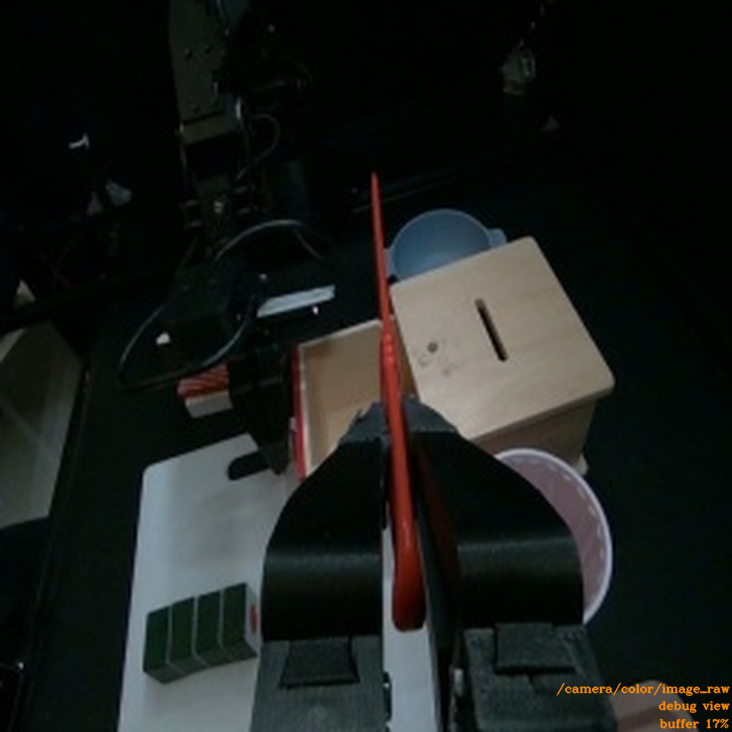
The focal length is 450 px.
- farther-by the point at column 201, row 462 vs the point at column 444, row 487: 41.6 cm
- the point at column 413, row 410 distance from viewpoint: 12.5 cm
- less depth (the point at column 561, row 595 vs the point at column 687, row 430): the point at column 561, row 595
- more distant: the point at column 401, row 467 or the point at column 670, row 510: the point at column 670, row 510
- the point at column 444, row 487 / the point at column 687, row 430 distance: 47.7 cm
